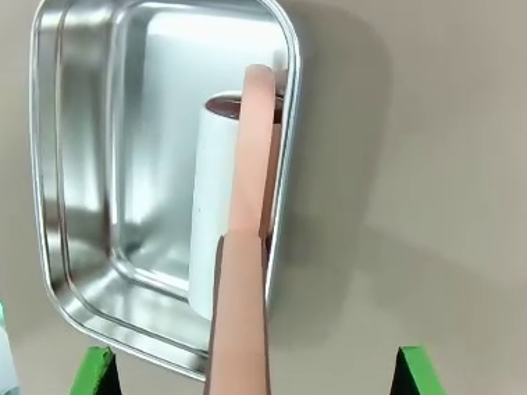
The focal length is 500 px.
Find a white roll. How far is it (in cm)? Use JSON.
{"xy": [217, 131], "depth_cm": 20.2}
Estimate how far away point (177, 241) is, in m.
0.289
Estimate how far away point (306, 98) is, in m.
0.232
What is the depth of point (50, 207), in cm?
25.2
